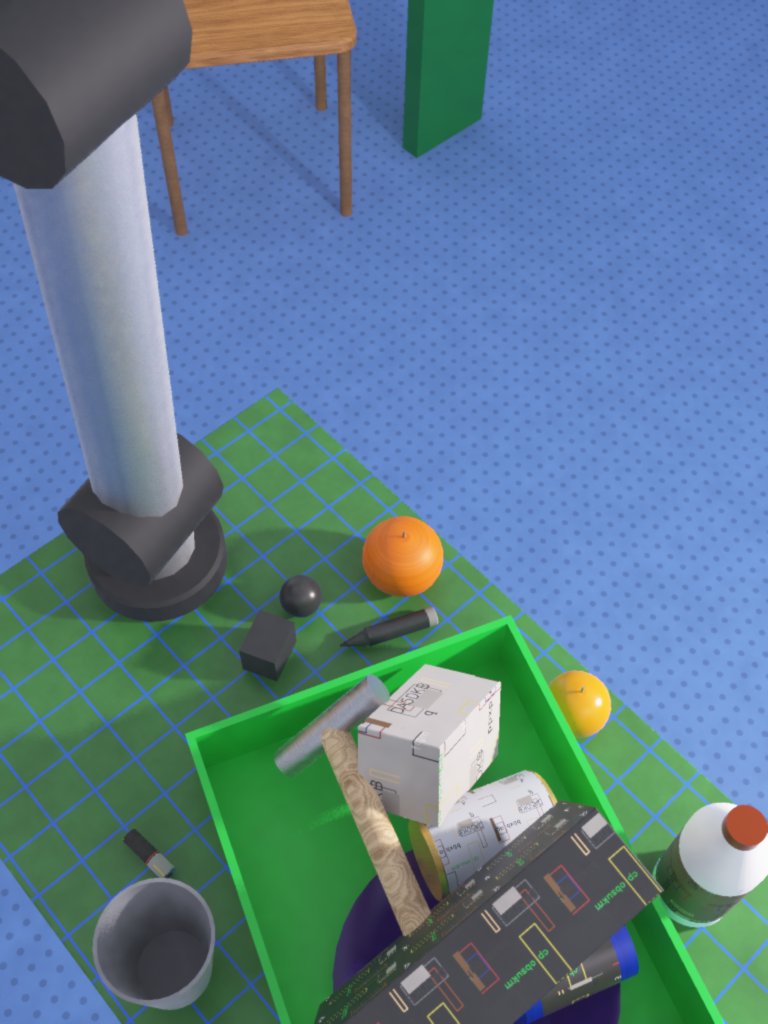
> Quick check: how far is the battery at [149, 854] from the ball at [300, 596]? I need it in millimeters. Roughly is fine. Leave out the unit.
262
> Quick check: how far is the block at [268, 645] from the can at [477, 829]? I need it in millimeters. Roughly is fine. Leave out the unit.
263
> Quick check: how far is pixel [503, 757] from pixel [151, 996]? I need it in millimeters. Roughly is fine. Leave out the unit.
353
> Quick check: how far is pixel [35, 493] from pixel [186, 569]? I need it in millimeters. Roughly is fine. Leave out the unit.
1237
